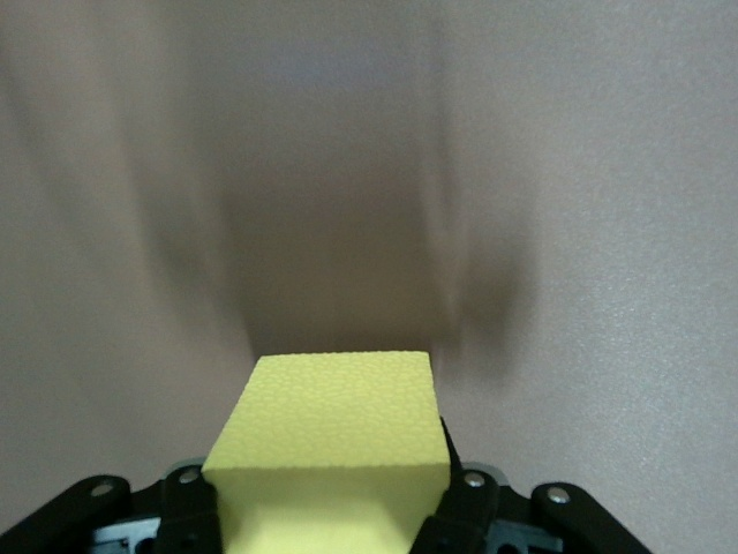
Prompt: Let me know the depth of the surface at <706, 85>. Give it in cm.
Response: 12.3 centimetres

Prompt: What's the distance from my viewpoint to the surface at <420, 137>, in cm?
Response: 14.7 centimetres

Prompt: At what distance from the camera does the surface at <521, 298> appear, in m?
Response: 0.152 metres

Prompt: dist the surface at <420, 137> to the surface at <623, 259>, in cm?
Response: 7.5 centimetres

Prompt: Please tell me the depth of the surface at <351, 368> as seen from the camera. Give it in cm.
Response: 14.1 centimetres

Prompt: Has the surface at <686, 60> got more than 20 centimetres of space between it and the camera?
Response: nope

